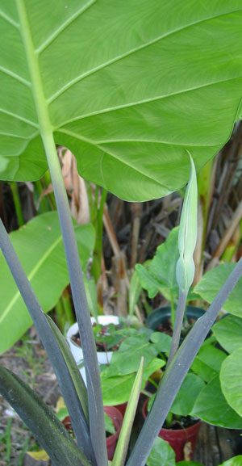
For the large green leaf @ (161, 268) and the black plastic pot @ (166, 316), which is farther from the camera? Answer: The black plastic pot
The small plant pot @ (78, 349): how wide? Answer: About 0.16 meters
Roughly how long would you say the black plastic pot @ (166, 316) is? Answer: About 0.18 meters
